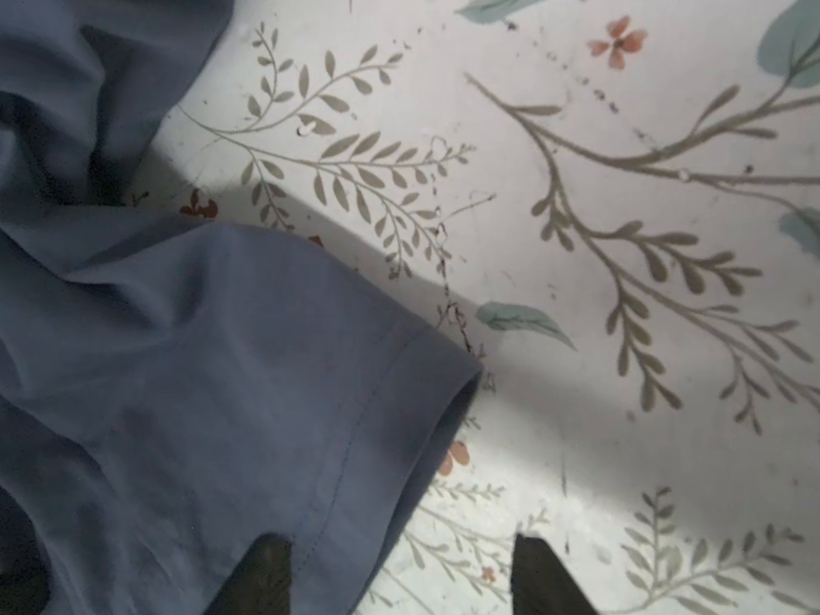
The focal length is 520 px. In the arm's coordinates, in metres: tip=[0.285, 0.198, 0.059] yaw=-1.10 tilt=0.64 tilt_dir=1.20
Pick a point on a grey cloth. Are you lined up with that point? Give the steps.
Grey cloth: pixel (176, 387)
Spot straight below the gripper: (474, 472)
Error right in the picture ≈ -0.096 m
Error up in the picture ≈ 0.015 m
Picture right, in the arm's axes = (cos(yaw), sin(yaw)) = (cos(-1.10), sin(-1.10)) = (0.454, -0.891)
Picture up, in the arm's axes = (-sin(yaw), cos(yaw)) = (0.891, 0.454)
Move = error right × picture right + error up × picture up = -0.096 × (0.454, -0.891) + 0.015 × (0.891, 0.454) = (-0.030, 0.092) m
Target = tip + move = (0.285, 0.198) + (-0.030, 0.092) = (0.255, 0.290) m
Distance to move = √((-0.030)² + 0.092²) = 0.097 m
Lined up (within 0.02 m)? 0.097 ≥ 0.02, so no
